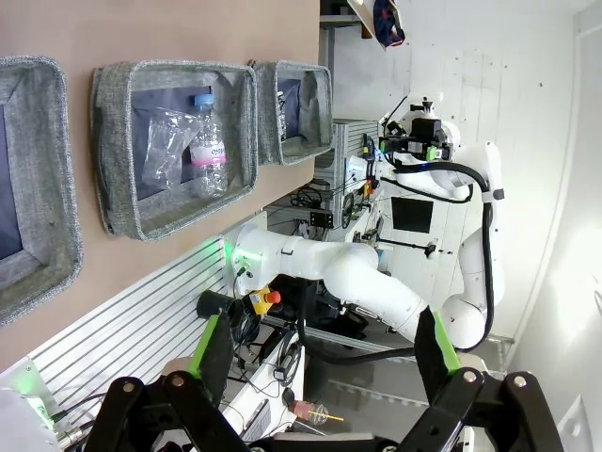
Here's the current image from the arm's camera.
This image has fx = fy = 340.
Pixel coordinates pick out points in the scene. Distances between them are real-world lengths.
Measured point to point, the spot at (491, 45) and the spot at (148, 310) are 3.59 m apart.
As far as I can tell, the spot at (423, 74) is 3.07 m from the camera.
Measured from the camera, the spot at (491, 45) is 2.69 m away.
